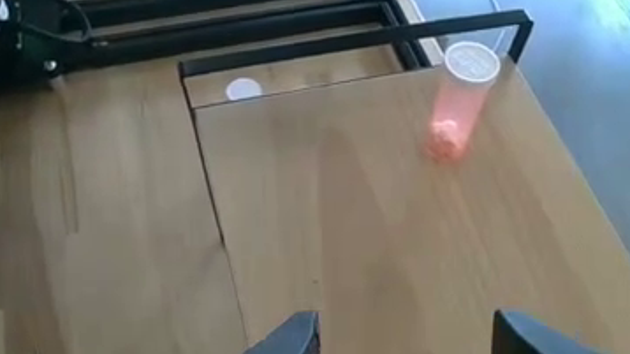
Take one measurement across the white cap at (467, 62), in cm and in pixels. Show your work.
True size: about 2.5 cm
Opposite edges: (446, 62), (498, 62)
Size in the image = 498 - 446 = 52 px
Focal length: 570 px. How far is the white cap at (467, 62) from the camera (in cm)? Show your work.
Depth = focal length * true size / size in the image = 570 * 2.5 / 52 = 27.4 cm
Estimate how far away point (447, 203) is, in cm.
30.5
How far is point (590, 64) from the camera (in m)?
1.831
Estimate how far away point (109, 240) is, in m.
0.436
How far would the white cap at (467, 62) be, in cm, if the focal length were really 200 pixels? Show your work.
Depth = focal length * true size / size in the image = 200 * 2.5 / 52 = 9.6 cm
